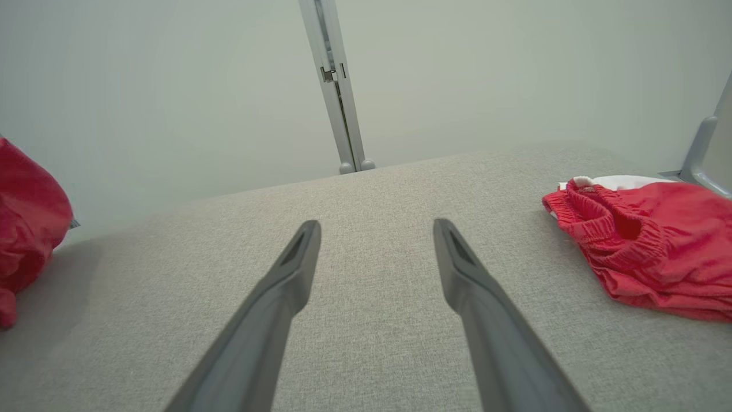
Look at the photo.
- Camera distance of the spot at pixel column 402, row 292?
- around 25.4 cm
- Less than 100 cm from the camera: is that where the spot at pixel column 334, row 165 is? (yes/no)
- yes
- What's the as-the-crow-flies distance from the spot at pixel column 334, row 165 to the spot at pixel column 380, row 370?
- around 69.7 cm
